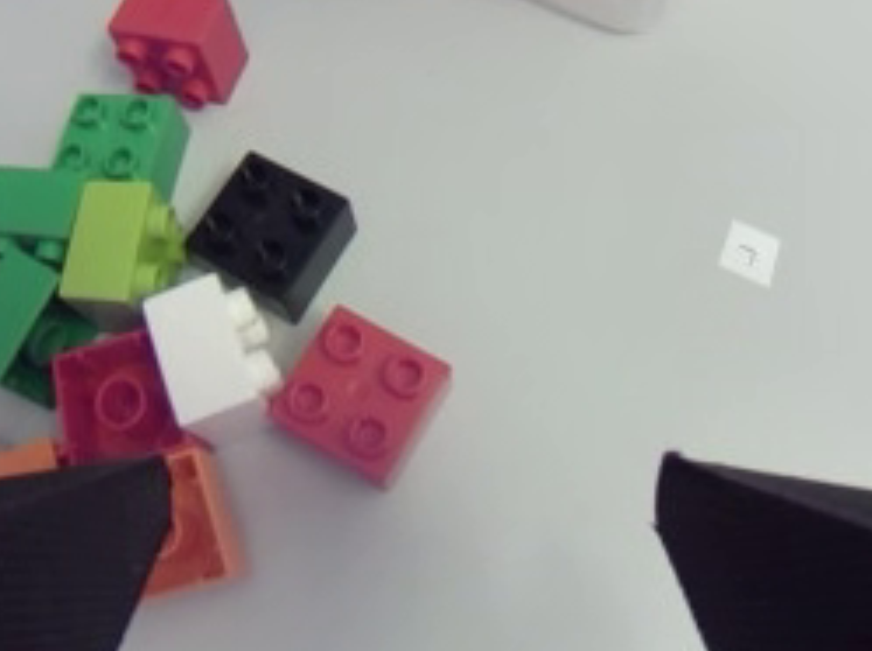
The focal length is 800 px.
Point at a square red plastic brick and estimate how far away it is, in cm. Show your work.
Position in the image: (365, 386)
Edge pixels: (303, 359), (423, 431)
Apparent size = sqrt((423 - 303)^2 + (431 - 359)^2) = 140 px
True size: about 3.2 cm
Distance from the camera = focal length * true size / apparent size = 800 * 3.2 / 140 = 18.3 cm
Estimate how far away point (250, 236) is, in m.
0.196
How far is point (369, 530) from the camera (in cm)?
18.7
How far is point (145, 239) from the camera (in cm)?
18.6
